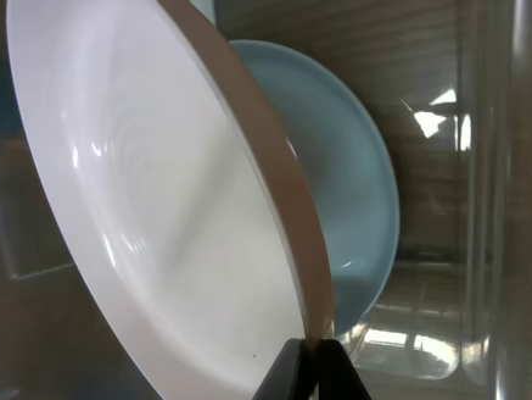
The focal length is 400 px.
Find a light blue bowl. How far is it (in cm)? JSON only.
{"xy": [337, 142], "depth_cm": 22.9}
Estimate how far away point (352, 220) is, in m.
0.236
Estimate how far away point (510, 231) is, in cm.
21.3
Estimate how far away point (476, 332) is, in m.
0.233
